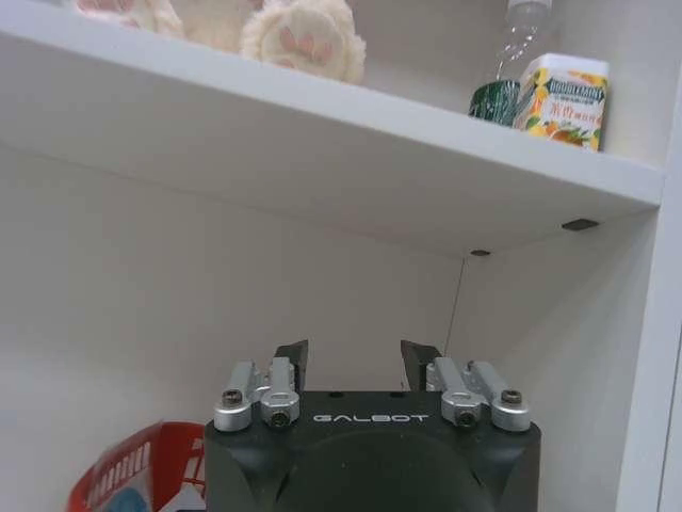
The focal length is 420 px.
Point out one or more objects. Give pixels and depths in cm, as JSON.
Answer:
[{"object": "small carton", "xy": [563, 98], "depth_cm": 24.3}]

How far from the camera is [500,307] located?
32.6 cm

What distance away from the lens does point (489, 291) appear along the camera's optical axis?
0.35 m

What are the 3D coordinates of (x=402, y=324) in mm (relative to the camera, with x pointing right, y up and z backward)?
(66, -65, -415)

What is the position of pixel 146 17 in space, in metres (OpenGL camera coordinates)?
(-0.106, 0.135, -0.231)

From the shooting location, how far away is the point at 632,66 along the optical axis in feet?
0.77

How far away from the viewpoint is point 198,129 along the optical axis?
233mm

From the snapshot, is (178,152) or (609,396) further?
(178,152)

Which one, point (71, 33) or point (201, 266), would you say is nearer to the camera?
point (71, 33)

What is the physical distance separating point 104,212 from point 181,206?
72mm

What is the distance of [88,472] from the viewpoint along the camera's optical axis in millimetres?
255

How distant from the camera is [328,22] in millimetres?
220

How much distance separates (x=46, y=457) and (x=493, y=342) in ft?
1.31

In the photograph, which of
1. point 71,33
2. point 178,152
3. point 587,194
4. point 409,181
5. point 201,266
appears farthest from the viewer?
point 201,266

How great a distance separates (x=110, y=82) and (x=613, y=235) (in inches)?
10.45

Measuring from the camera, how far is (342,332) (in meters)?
0.41

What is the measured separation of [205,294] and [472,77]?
362 millimetres

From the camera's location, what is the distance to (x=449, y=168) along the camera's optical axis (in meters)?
0.21
